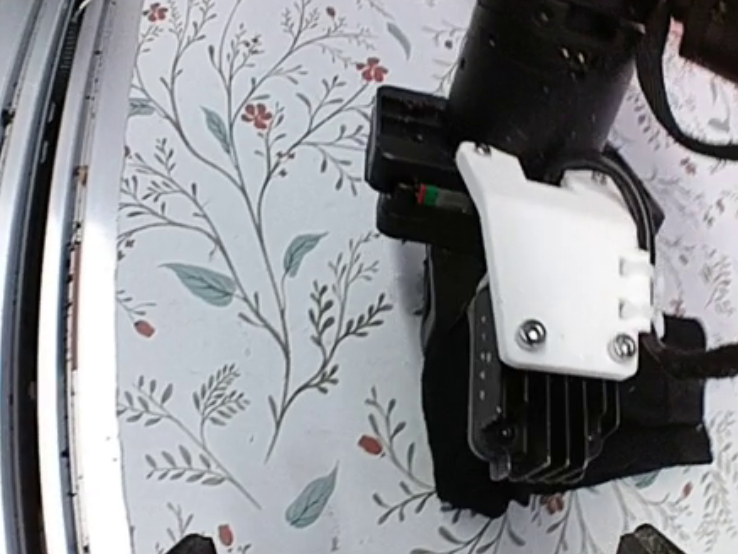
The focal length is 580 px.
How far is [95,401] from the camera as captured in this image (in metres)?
0.204

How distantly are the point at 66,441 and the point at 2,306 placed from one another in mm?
61

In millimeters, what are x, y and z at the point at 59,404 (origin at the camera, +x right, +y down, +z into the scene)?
(-125, 51, 205)

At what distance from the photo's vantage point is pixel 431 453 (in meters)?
0.237

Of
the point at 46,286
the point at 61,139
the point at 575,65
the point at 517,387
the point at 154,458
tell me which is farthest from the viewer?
the point at 61,139

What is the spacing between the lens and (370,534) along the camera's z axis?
217 millimetres

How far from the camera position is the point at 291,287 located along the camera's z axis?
0.815 feet

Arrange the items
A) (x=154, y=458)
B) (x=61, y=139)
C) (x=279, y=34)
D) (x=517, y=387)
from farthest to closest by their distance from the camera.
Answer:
(x=279, y=34) > (x=61, y=139) > (x=154, y=458) > (x=517, y=387)

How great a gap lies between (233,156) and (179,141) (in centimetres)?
2.7

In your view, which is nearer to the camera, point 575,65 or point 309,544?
point 575,65

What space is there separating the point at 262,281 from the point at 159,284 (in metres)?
0.044

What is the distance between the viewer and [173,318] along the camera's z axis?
22.7 centimetres

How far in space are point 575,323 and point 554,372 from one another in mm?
13

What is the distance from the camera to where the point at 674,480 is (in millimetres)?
269

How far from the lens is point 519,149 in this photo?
0.554 feet

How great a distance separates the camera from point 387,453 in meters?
0.232

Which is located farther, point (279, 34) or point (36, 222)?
point (279, 34)

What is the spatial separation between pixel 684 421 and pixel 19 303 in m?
0.316

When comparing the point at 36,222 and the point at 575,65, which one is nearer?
the point at 575,65

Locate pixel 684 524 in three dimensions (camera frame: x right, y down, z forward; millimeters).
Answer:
(169, 136, 260)

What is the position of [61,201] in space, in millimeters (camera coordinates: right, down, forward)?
(-140, -33, 236)

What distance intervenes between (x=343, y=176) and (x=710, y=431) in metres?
0.255

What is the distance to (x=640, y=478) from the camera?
263 mm
